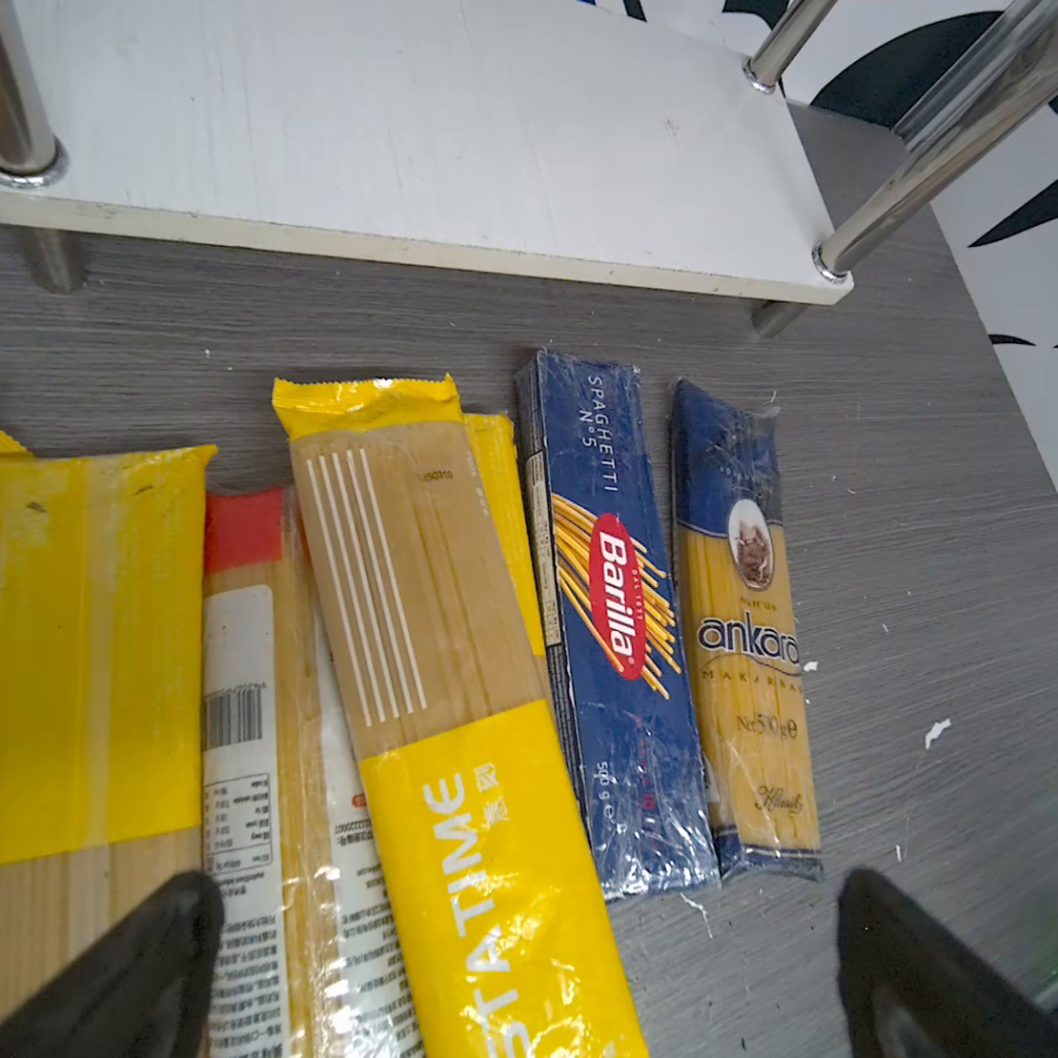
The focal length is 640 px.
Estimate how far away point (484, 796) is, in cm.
25.5
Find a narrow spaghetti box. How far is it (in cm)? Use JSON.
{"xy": [600, 541], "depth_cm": 33.7}
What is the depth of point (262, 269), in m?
0.346
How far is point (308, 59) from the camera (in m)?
0.317
